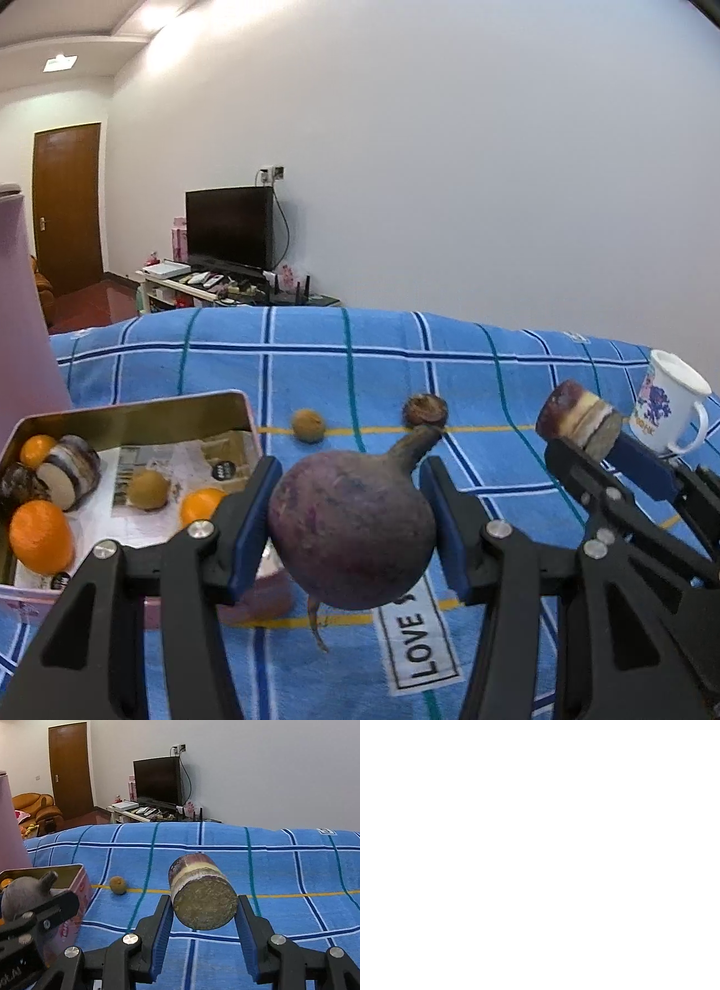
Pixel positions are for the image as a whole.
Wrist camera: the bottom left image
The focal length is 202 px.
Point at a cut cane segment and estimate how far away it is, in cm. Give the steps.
Pixel: (200, 890)
Edge pixels: (173, 908), (226, 876)
Span in pixels = √((226 - 173)² + (908 - 876)²) = 62 px
Physical span ≈ 3.3 cm
Distance from the camera = focal length · physical span / span in pixels = 202 · 3.3 / 62 = 10.8 cm
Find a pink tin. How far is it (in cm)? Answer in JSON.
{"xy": [77, 885], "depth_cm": 22.8}
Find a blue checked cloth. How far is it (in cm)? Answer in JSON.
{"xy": [296, 920], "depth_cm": 22.2}
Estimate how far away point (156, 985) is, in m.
0.15
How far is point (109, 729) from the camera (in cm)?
265.4
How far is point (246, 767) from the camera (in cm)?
133.1
